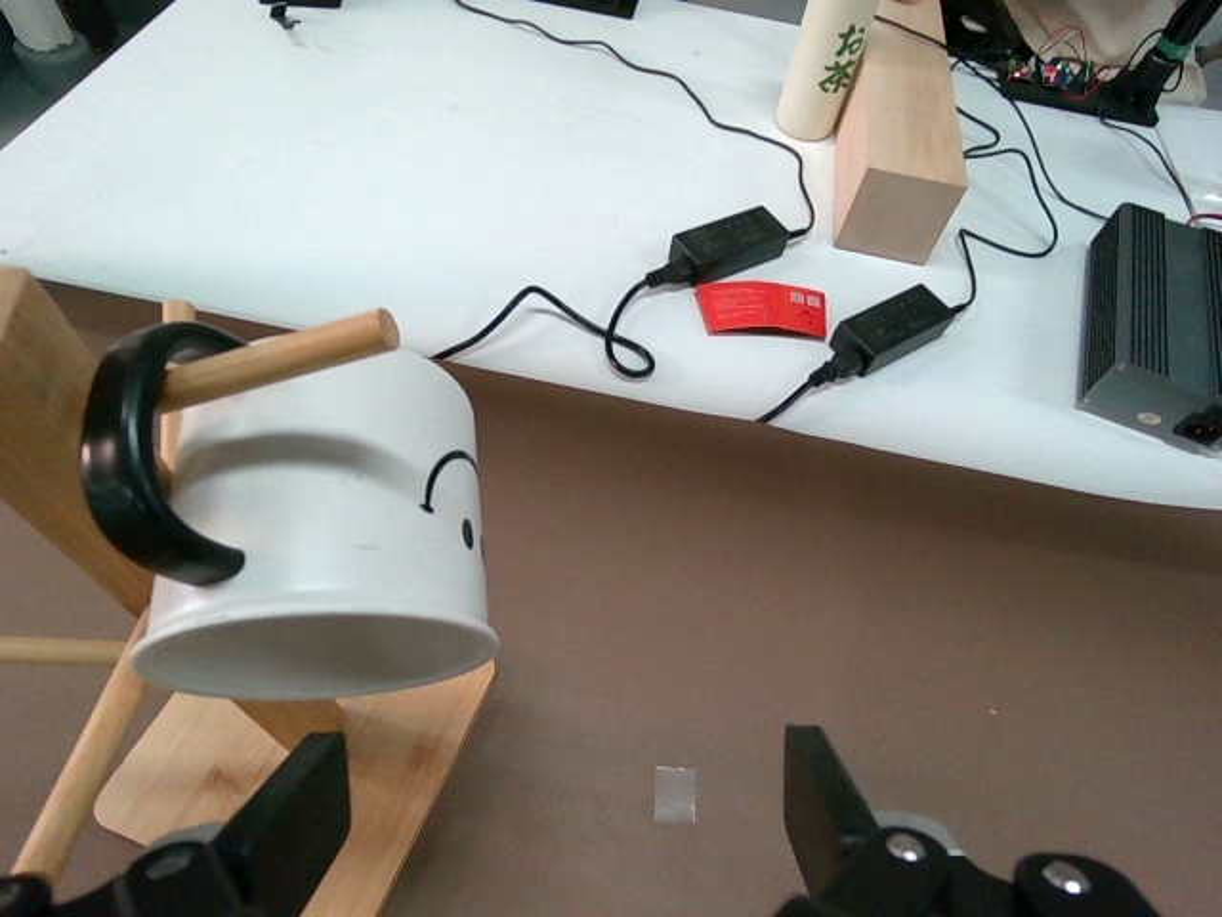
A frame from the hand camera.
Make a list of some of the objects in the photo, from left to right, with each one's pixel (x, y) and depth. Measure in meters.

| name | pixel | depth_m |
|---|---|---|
| wooden mug rack | [197, 761] | 0.400 |
| wooden block | [201, 759] | 0.401 |
| white mug | [348, 495] | 0.188 |
| black power adapter | [718, 249] | 0.668 |
| red paper tag | [741, 304] | 0.656 |
| cream cylindrical cup | [829, 48] | 0.753 |
| wooden block | [900, 169] | 0.663 |
| black power adapter | [904, 323] | 0.642 |
| black metal box | [1152, 342] | 0.621 |

